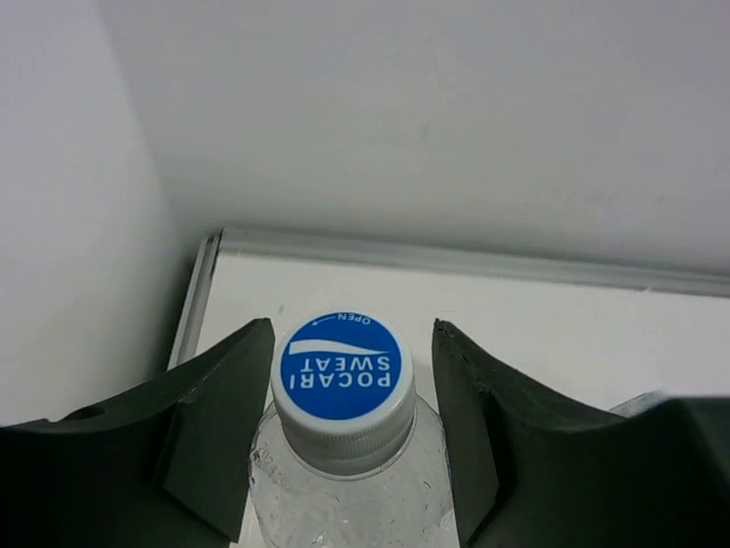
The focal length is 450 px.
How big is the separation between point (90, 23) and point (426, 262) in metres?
0.537

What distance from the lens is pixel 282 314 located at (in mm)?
647

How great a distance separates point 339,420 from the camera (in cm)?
10.7

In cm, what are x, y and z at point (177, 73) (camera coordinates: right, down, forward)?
(-23.4, -24.4, 53.9)

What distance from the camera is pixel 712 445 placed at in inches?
1.27

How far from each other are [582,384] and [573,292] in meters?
0.162

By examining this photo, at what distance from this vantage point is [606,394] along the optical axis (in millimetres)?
648

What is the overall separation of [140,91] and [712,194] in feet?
2.719

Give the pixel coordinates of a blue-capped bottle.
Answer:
[346,383]

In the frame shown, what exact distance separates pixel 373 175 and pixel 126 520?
2.050ft

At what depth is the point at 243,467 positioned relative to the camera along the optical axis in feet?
0.375

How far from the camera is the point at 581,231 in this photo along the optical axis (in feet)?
2.459

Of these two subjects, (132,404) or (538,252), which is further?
(538,252)

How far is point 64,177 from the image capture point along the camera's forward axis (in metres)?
0.439

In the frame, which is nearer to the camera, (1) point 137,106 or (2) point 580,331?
(1) point 137,106

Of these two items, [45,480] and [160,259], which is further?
[160,259]

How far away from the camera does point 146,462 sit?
0.066m

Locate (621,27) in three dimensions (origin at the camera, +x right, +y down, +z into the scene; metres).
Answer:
(0.276, -0.270, 0.485)
